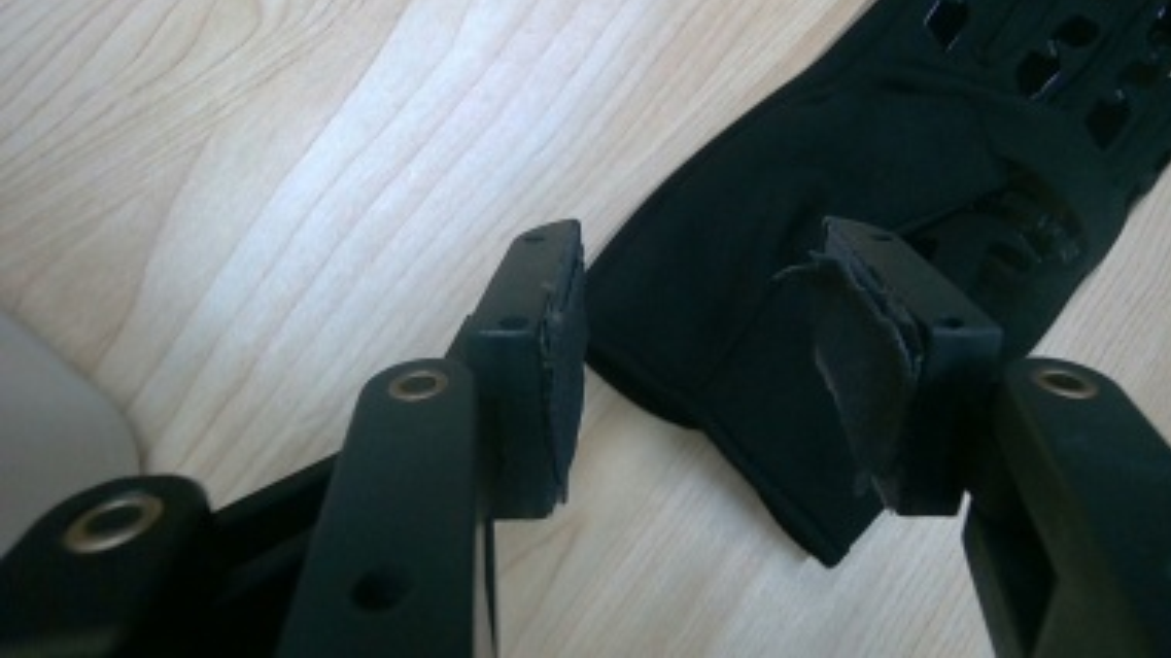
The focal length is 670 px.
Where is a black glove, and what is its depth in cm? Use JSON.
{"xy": [980, 125], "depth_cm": 18.8}
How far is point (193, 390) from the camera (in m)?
0.155
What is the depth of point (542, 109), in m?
0.186
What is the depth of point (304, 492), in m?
0.069
